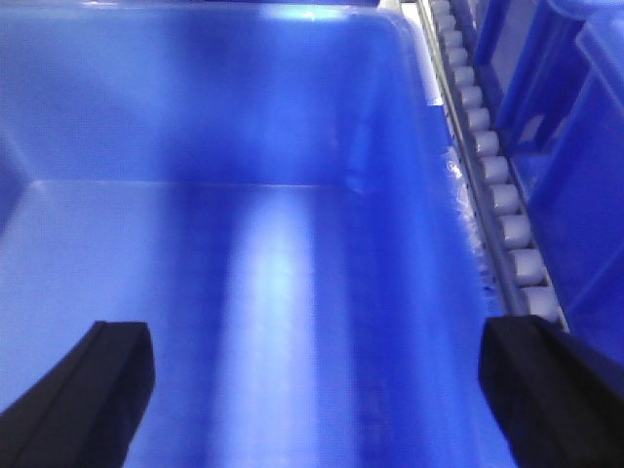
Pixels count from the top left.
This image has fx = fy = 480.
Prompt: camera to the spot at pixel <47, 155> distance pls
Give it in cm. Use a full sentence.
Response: The camera sees the spot at pixel <47, 155> at a depth of 40.0 cm.

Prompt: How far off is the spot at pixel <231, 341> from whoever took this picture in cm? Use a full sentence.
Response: The range from the camera to the spot at pixel <231, 341> is 35.4 cm.

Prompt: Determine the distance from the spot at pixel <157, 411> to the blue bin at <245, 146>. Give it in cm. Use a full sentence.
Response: Going straight from the spot at pixel <157, 411> to the blue bin at <245, 146> covers 20.5 cm.

